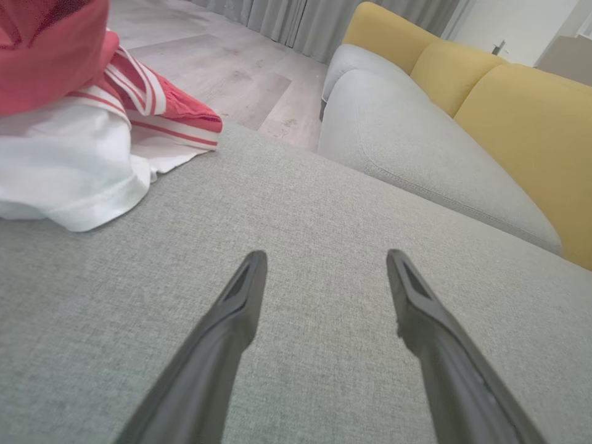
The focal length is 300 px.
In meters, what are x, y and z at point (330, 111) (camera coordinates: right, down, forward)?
(0.132, -0.419, 1.154)

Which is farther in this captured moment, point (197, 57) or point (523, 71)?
point (197, 57)

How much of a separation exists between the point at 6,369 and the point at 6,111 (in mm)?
130

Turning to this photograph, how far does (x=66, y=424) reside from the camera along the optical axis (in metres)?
0.11

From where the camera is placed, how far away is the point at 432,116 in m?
0.99

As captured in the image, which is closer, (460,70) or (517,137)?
(517,137)

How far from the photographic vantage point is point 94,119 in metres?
0.20

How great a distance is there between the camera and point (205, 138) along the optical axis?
28.6 centimetres

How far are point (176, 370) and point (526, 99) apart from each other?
4.426ft

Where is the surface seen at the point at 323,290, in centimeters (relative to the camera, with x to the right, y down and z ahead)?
(1.8, 4.5, 19.7)

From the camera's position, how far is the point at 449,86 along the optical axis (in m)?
1.65

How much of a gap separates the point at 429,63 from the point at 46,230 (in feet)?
8.21

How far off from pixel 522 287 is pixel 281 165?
0.28 metres

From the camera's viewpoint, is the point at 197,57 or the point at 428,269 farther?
the point at 197,57

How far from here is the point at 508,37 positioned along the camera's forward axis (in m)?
1.85

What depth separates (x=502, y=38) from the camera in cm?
193.0

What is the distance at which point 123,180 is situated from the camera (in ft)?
0.64

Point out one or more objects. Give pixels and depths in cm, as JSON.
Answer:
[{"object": "close garment", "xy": [21, 81], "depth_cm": 16.0}]
